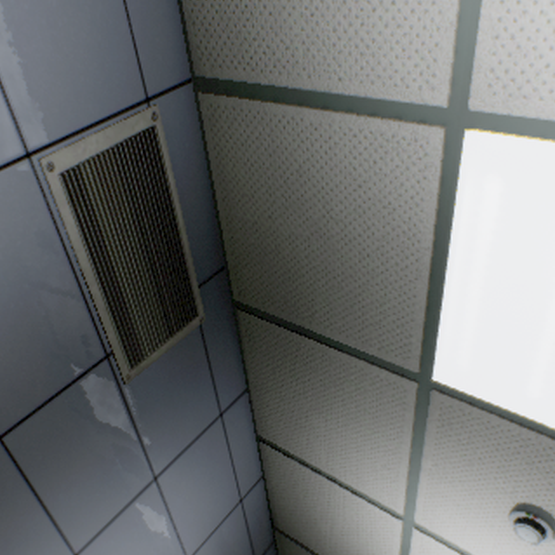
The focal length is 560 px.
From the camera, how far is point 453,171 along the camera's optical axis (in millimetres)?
1670

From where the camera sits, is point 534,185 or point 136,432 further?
point 136,432

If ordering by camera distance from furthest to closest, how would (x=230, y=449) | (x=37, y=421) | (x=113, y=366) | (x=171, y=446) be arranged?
(x=230, y=449) > (x=171, y=446) > (x=113, y=366) > (x=37, y=421)

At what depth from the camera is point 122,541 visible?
2.52 meters

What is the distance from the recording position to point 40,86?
1.66m

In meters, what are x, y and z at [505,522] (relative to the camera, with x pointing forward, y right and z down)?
(2.26, 0.95, 1.03)

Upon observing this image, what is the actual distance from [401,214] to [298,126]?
0.45m

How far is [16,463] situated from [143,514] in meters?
0.89

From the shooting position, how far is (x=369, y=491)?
9.11 ft

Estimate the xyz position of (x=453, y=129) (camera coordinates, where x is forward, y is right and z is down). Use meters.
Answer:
(1.61, 0.48, -0.39)

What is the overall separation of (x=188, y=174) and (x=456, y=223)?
105 centimetres

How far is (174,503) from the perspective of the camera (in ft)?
9.12

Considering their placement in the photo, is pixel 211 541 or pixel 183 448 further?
pixel 211 541

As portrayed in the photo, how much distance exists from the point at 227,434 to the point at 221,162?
152 centimetres

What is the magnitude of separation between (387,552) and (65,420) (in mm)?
1980

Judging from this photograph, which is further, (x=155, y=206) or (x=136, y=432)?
(x=136, y=432)

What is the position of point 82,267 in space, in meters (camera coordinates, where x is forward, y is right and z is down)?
(1.92, -0.68, -0.03)

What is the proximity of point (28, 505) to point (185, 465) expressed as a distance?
0.90 m

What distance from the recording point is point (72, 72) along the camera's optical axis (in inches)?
68.0

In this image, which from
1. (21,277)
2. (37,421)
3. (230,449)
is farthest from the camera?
(230,449)

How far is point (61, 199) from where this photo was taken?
179cm

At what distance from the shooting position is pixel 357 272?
2071mm

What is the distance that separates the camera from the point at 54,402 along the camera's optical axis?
6.50ft
